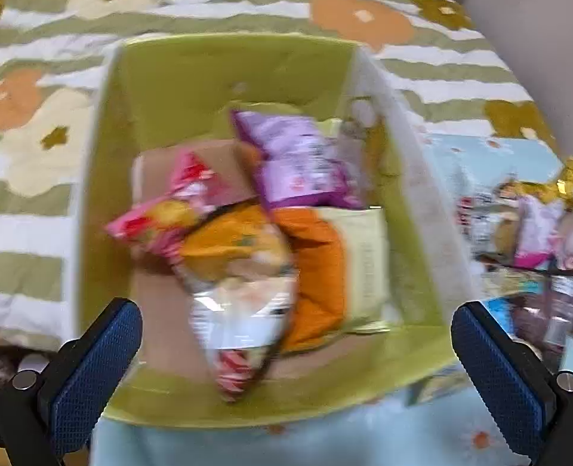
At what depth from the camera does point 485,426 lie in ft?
0.940

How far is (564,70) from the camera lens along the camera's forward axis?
803 millimetres

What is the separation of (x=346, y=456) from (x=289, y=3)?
986mm

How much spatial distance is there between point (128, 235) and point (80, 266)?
0.070 m

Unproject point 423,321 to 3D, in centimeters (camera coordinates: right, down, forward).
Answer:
(11.0, 7.3, 28.0)

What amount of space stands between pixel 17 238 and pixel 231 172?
42.6 cm

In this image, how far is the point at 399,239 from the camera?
30.9 centimetres

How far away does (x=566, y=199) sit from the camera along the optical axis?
14.88 inches

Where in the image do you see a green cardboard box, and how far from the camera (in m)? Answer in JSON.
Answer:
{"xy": [234, 78], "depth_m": 0.344}

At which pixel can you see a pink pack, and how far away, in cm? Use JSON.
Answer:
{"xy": [162, 209], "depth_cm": 26.4}

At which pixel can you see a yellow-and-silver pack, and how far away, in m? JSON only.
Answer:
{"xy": [240, 305], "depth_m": 0.217}

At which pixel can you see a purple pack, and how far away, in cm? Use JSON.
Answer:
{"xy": [299, 162], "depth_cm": 29.2}

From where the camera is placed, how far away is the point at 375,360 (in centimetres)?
26.5

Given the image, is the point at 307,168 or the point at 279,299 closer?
the point at 279,299

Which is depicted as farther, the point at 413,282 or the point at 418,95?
the point at 418,95

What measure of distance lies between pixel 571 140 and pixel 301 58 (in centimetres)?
98.8

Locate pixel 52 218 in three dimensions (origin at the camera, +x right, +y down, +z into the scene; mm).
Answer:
(-391, -15, 525)

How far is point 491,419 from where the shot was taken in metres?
0.290

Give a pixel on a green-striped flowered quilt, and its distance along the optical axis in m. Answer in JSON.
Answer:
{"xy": [1, 84], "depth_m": 0.629}

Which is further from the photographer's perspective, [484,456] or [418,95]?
[418,95]

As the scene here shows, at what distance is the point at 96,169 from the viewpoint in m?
0.234

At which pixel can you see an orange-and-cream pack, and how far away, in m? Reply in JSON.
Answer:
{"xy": [335, 275], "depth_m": 0.264}

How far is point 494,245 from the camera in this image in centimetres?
35.0
